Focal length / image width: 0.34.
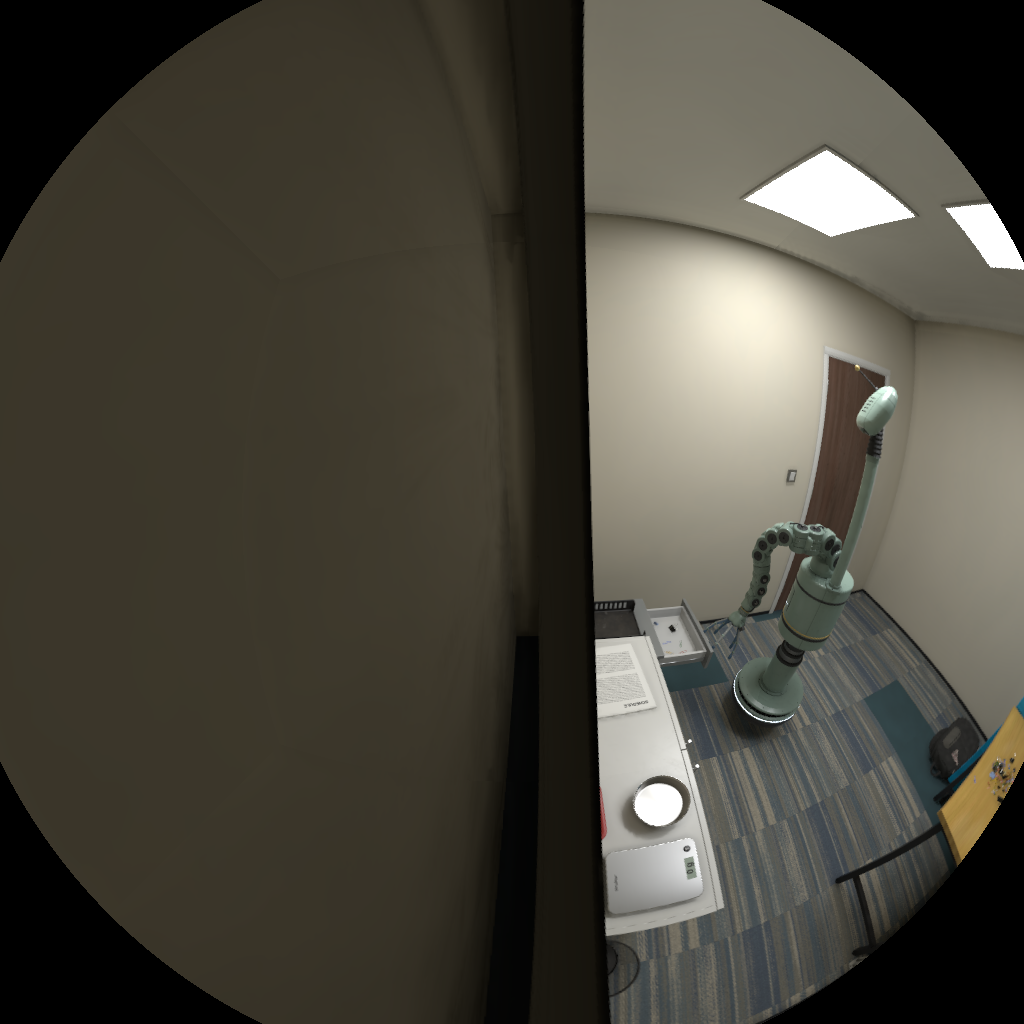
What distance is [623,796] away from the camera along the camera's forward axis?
0.629 meters

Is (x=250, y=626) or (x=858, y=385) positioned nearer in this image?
(x=250, y=626)

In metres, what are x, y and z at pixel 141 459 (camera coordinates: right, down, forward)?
(-0.152, -0.022, 0.080)

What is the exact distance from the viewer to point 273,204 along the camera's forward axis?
118 millimetres

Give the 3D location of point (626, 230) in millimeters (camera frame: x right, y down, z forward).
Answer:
(584, -1435, 1268)

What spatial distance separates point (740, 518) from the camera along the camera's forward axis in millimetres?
1865

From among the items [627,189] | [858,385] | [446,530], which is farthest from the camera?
[858,385]

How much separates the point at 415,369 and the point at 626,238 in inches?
64.39

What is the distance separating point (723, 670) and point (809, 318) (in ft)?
7.606

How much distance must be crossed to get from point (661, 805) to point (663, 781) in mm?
70

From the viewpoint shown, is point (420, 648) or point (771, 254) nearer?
point (420, 648)

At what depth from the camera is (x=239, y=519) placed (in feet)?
0.474

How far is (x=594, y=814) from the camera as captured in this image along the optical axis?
14 millimetres

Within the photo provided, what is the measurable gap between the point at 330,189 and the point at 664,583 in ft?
7.733

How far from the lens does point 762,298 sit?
51.77 inches

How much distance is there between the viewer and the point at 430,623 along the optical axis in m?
0.475

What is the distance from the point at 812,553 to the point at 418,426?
4.785ft

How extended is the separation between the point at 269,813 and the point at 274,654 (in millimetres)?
107

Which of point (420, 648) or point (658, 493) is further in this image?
point (658, 493)

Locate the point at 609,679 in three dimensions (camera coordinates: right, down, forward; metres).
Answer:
(0.320, 0.550, 1.005)

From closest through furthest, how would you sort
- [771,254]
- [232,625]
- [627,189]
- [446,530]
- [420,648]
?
1. [232,625]
2. [420,648]
3. [446,530]
4. [627,189]
5. [771,254]

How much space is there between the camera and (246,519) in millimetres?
150

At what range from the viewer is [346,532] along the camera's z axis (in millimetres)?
264
